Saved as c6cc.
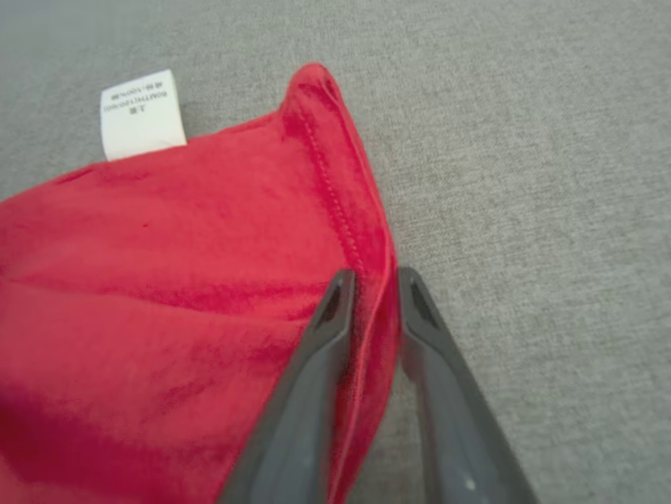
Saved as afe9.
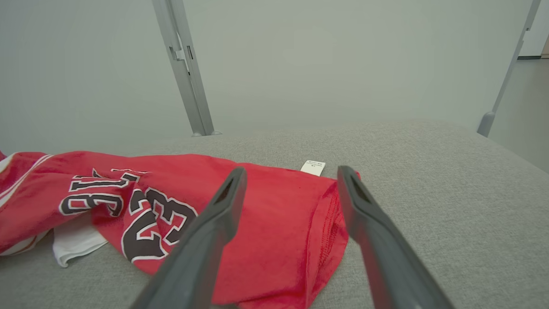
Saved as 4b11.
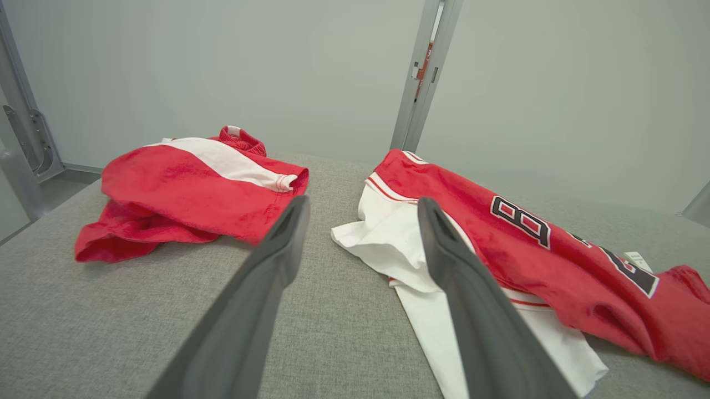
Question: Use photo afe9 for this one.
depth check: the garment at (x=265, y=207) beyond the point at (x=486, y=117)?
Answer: no

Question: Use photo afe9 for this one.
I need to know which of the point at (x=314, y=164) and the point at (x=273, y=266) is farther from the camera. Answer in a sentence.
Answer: The point at (x=314, y=164) is the more distant one.

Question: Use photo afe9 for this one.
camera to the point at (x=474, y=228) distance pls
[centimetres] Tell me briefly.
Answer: Looks like 21 cm.

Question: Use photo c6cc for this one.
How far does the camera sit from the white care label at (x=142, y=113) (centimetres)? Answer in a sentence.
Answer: That's 13 cm.

